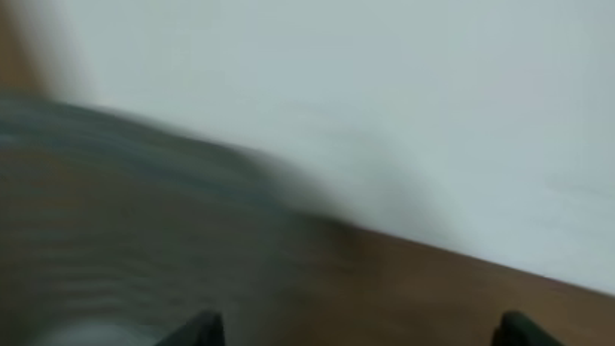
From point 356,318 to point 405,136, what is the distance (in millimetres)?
205

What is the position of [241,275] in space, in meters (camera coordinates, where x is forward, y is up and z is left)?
(0.574, -0.118, 0.074)

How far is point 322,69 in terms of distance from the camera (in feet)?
1.549

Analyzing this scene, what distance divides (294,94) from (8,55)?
14.31 inches

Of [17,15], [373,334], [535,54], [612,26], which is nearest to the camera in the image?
[612,26]

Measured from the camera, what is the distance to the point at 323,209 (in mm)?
608

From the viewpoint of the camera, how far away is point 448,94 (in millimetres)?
434

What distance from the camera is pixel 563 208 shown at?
1.519ft

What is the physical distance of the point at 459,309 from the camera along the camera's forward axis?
1.720ft

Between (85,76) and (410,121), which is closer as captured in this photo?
(410,121)

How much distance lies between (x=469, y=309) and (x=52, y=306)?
1.376ft

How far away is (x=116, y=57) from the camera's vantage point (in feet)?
1.888

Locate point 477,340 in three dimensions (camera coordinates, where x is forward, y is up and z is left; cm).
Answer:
(49.7, -17.7, -18.0)

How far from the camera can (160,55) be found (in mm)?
547

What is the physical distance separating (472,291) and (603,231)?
6.11 inches

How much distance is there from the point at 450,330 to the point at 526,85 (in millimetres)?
270

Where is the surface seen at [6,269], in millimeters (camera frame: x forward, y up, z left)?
(429, -80, 249)

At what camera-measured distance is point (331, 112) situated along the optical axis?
50.1 centimetres

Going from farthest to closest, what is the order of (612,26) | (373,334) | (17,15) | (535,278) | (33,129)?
(17,15), (535,278), (373,334), (33,129), (612,26)

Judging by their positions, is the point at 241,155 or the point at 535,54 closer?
the point at 535,54

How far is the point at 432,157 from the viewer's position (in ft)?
1.596

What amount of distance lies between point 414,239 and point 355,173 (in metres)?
0.117
